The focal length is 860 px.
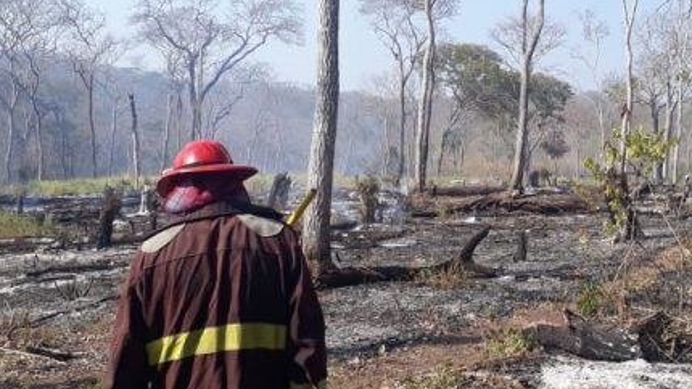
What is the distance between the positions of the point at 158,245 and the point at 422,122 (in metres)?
26.9

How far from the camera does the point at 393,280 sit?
10567mm

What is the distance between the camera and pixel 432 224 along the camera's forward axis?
61.3 feet

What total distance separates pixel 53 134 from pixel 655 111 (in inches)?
1725

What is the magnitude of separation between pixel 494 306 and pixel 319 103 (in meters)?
3.61

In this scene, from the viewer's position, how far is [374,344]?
7.39 metres

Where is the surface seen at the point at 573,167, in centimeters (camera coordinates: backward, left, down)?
(-7046, -1894, -221)

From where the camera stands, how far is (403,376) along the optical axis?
619cm

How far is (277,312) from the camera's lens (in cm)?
275

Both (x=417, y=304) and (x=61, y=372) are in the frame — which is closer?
(x=61, y=372)

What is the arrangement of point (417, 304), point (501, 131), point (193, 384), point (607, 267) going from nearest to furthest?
point (193, 384) < point (417, 304) < point (607, 267) < point (501, 131)

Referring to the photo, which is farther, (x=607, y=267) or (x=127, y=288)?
(x=607, y=267)

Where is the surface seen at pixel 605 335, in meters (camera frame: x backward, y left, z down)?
(-6.17, -1.89, 1.02)

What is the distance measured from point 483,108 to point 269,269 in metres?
44.5

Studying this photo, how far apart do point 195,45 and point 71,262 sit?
119 ft

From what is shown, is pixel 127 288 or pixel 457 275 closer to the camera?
pixel 127 288

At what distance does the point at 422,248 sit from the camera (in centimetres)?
1436

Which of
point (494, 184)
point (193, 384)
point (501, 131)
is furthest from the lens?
point (501, 131)

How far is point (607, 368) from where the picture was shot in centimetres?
583

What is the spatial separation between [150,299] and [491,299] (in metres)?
6.84

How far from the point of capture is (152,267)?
2.77 m

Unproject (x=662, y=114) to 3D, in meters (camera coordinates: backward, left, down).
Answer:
(-62.60, -23.55, -5.93)

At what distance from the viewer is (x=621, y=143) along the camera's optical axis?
20.6 ft
